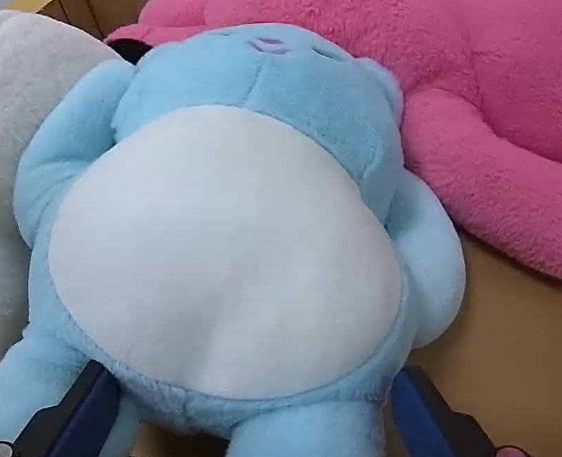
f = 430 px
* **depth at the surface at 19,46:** 146 millimetres
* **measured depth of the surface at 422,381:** 102 millimetres
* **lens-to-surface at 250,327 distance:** 98 millimetres
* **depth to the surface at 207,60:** 129 millimetres
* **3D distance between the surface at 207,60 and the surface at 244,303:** 79 millimetres
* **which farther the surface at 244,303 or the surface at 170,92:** the surface at 170,92
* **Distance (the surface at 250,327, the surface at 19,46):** 152 millimetres
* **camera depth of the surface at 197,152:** 104 millimetres
